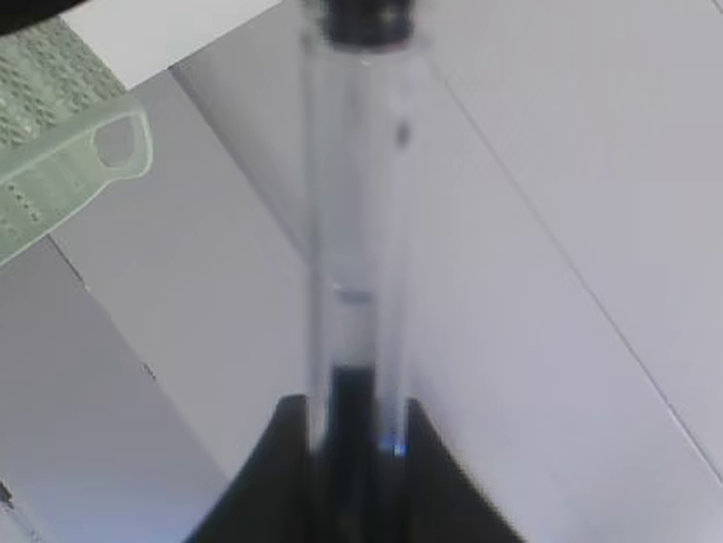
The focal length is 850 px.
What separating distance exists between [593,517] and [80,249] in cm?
110.3

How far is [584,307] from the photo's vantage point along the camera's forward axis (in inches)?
48.74

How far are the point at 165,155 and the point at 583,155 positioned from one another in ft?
3.132

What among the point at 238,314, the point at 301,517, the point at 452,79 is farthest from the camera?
the point at 238,314

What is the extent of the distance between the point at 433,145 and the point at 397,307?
47.6 cm

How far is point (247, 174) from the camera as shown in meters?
1.771

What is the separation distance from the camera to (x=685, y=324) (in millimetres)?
1105

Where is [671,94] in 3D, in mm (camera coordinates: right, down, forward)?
(327, -187, 912)

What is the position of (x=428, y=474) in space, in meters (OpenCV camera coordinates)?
(0.007, 0.022, 0.096)

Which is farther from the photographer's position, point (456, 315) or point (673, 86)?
point (456, 315)

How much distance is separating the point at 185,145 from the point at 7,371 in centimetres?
55.6

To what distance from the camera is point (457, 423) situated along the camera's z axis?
5.805 feet

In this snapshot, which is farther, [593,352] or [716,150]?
[593,352]

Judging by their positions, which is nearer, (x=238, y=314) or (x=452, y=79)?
(x=452, y=79)

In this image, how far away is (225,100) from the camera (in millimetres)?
1676

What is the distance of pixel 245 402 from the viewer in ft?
5.832

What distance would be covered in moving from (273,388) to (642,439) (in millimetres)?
763

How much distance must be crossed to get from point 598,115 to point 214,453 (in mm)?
1108

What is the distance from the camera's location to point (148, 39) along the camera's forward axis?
0.574m

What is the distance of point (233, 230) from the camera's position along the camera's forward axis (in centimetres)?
176.1

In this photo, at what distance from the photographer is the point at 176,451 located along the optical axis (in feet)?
5.635

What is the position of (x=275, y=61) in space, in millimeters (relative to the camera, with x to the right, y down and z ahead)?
(-148, -361, 1454)

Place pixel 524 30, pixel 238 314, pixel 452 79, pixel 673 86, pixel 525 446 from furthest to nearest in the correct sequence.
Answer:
pixel 238 314
pixel 525 446
pixel 452 79
pixel 524 30
pixel 673 86
